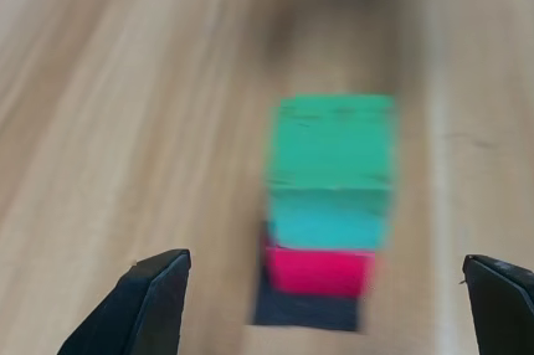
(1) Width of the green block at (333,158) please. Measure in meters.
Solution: 0.04
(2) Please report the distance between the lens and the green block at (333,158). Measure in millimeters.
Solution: 157
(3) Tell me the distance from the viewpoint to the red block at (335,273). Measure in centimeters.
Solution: 20
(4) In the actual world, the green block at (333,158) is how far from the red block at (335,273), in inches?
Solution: 2
